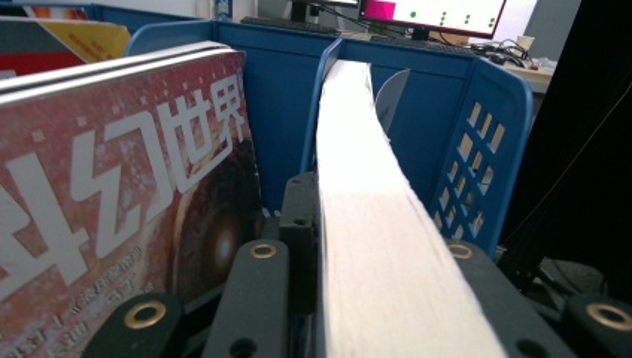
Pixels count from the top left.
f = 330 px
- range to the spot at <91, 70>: 0.111 m
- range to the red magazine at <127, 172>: 0.113 m
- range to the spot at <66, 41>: 0.185 m
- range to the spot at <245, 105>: 0.212 m
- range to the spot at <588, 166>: 0.945 m
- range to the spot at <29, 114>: 0.082 m
